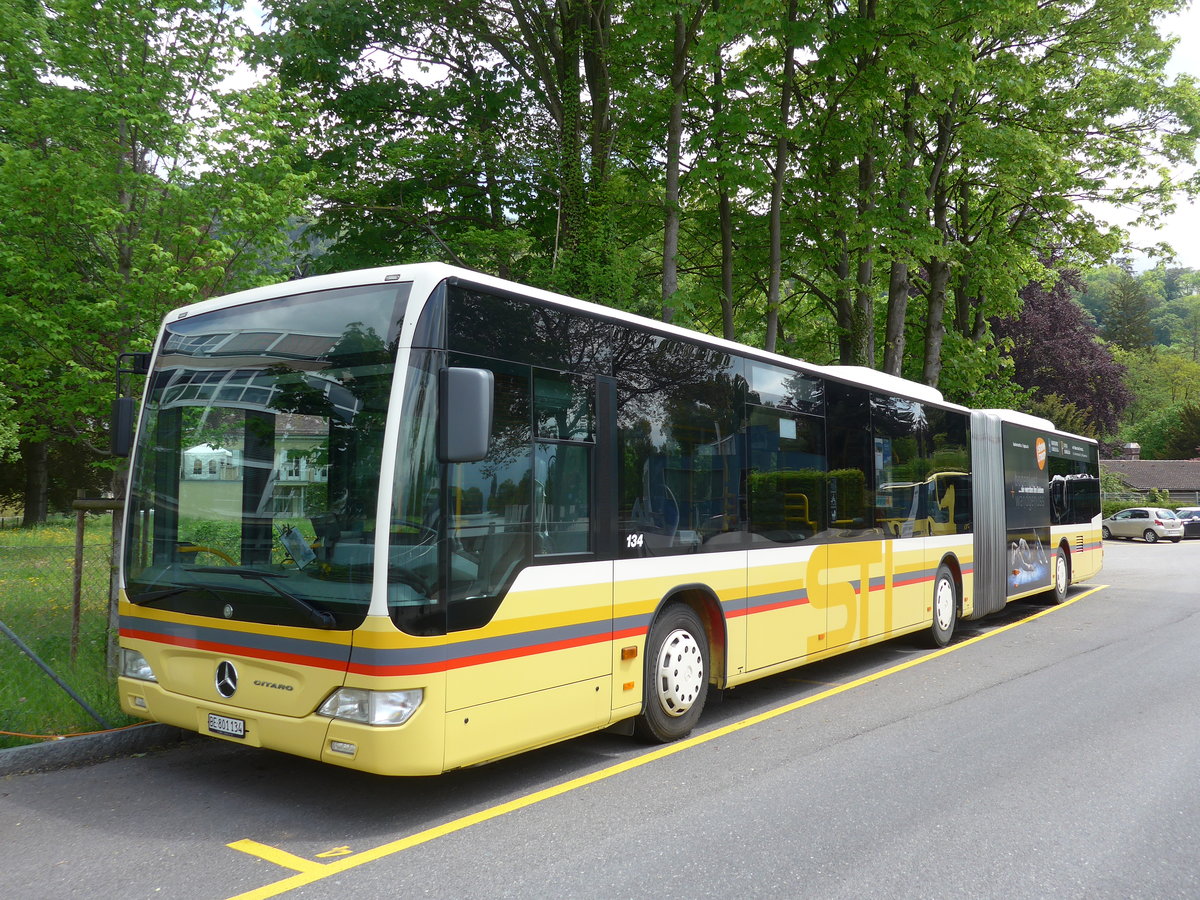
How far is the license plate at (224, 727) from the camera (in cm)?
544.2
